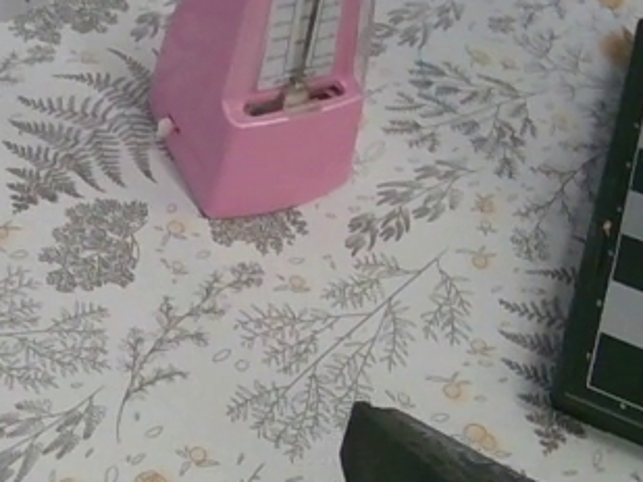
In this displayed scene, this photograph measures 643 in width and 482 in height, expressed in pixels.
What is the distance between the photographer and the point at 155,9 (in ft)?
1.968

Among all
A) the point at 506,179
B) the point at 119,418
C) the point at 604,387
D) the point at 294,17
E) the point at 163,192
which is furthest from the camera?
the point at 506,179

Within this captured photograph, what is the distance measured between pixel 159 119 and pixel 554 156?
0.799 feet

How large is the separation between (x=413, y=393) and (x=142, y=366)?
5.40 inches

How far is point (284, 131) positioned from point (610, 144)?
0.779 ft

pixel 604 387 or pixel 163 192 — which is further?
pixel 163 192

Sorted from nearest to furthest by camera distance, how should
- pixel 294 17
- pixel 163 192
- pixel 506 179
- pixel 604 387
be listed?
pixel 294 17, pixel 604 387, pixel 163 192, pixel 506 179

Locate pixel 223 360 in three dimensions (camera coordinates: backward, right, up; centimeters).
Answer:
(-45.2, -5.0, -6.0)

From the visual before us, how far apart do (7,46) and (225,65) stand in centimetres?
17.9

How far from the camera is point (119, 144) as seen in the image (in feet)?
1.714

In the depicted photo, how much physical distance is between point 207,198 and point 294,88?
75 mm

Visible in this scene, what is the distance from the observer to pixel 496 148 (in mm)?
592

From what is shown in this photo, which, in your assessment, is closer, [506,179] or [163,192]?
[163,192]

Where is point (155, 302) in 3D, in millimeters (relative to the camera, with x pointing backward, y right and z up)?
(-462, -87, -32)

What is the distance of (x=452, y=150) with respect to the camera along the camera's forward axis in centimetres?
58.2

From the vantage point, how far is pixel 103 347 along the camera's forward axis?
17.25 inches

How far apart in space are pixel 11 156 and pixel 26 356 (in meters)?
0.133

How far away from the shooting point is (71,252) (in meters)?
0.468

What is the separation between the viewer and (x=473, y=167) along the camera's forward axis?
1.895ft

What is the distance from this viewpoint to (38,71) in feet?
1.780

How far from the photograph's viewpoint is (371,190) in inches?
21.55

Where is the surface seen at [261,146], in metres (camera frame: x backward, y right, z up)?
(-0.478, -0.033, 0.049)

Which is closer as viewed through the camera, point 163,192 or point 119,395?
point 119,395
